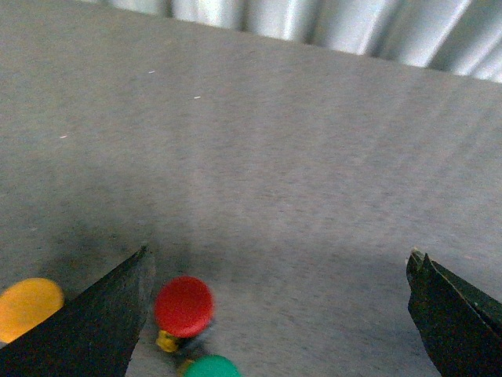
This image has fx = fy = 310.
Give the two-axis move, ignoring depth, that centers the gripper on the yellow button @ (x=29, y=305). Use a full sentence.
Answer:
Centering the claw on the yellow button @ (x=29, y=305) means moving it 14.2 cm to the left and 8.2 cm down.
Find the distance between the red button @ (x=183, y=305) and the camera. Use a full sentence.
Answer:
The estimated depth of the red button @ (x=183, y=305) from the camera is 19.5 cm.
Looking at the image, is the red button @ (x=183, y=305) situated on the gripper's left or right? Use a full sentence.
Answer:
Horizontally, the red button @ (x=183, y=305) is offset from the gripper to the left.
how far forward must the claw go to be level with the yellow button @ (x=29, y=305)
Use a full sentence.
Answer:
Depth-wise, along the approach, the yellow button @ (x=29, y=305) lies in front of the fingers by 5.0 cm.
